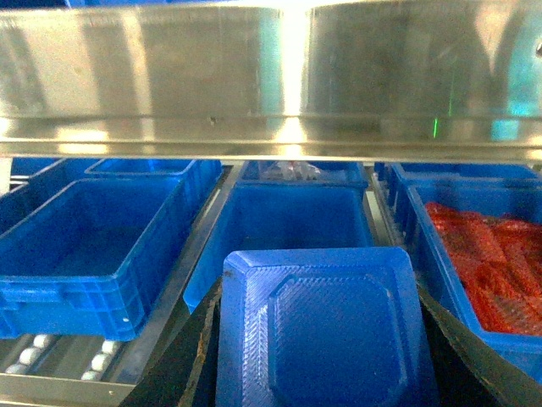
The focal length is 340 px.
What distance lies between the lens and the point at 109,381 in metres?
0.592

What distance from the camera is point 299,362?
0.232ft

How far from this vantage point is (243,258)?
7.9 centimetres

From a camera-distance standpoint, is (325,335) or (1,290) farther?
(1,290)

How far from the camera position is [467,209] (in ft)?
2.852

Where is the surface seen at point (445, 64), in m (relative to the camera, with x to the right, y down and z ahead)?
(0.100, -0.090, 0.206)

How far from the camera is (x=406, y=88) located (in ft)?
0.706

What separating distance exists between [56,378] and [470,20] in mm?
754

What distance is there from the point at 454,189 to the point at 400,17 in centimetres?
75.7

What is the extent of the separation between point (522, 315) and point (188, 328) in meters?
0.679

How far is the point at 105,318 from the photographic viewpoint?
0.630m

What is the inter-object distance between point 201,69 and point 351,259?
0.192 meters

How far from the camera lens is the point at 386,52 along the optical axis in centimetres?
20.6

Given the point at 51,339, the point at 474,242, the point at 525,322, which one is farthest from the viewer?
the point at 474,242

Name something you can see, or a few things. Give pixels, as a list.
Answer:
- empty blue bin (295, 220)

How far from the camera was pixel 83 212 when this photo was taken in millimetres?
958

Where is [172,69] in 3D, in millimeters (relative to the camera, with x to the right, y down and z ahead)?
(-70, -94, 225)

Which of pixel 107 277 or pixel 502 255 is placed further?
pixel 502 255
